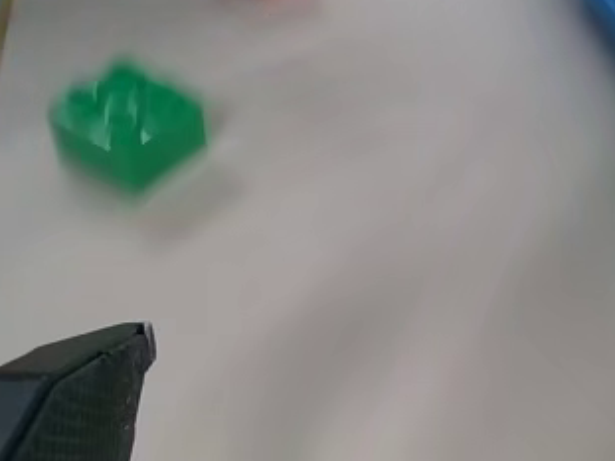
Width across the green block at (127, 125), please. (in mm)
37 mm

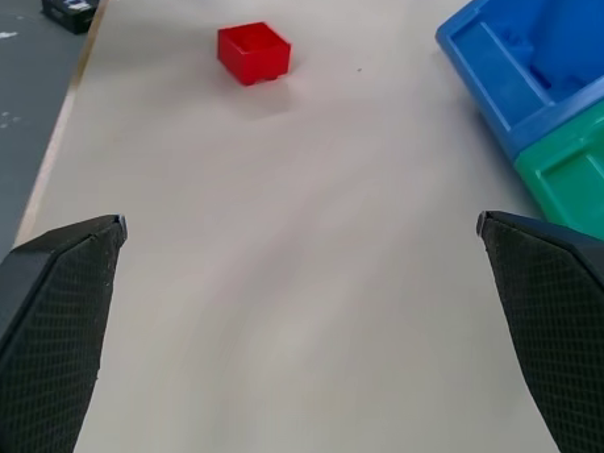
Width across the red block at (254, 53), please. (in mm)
42 mm

